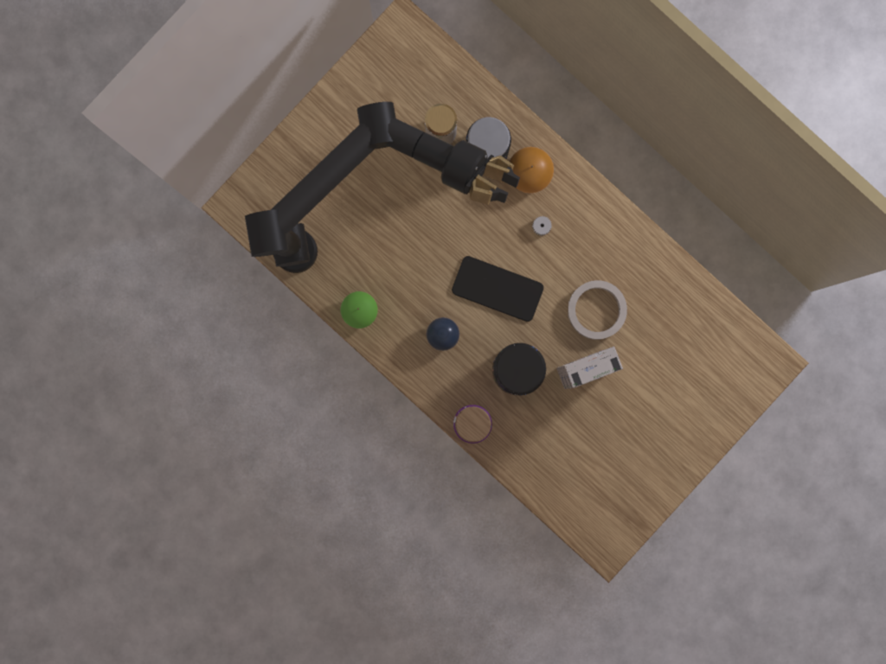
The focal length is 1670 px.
the gear at pixel <540, 222> to the jar at pixel <472, 424> dist: 0.4m
the ball at pixel <442, 334> z distance from camera: 2.8m
the jar at pixel <472, 424> z distance from camera: 2.7m
range to the gear at pixel <540, 222>: 2.8m
